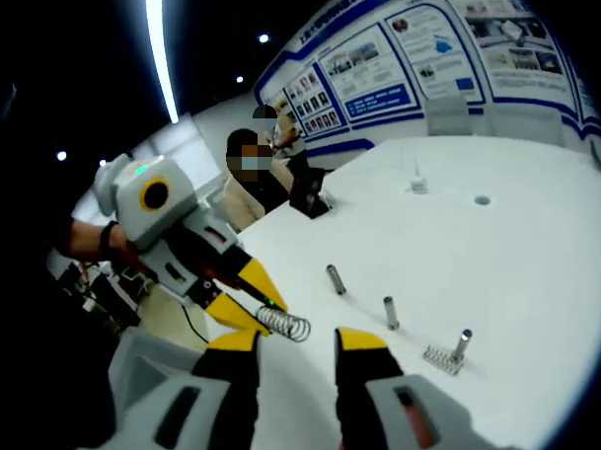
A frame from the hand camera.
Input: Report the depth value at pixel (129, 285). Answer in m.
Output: around 2.808 m
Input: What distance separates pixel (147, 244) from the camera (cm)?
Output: around 14.3 cm
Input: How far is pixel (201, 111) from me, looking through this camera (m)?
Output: around 3.813 m
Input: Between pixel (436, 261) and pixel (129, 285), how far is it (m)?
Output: around 4.402 m
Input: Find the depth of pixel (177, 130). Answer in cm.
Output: around 365.7 cm
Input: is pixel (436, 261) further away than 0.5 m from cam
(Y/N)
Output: N
